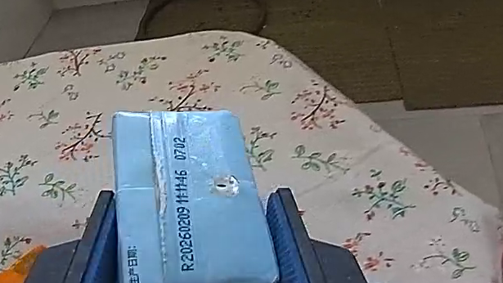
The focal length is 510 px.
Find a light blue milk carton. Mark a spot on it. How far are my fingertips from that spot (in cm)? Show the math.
Where the fingertips would meet: at (199, 222), depth ~ 12.9 cm
Light blue milk carton: at (199, 267), depth ~ 9.5 cm
Ahead = object depth - fingertip depth = 9.5 - 12.9 = -3.4 cm
Right of the fingertips ~ 0.0 cm
Down from the fingertips ~ 0.0 cm
Straight-line distance = sqrt(ahead**2 + right**2 + down**2) = sqrt((-3.4)**2 + 0.0**2 + 0.0**2) = 3.4 cm
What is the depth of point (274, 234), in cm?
10.5
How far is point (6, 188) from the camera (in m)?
0.40
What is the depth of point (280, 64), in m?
0.46
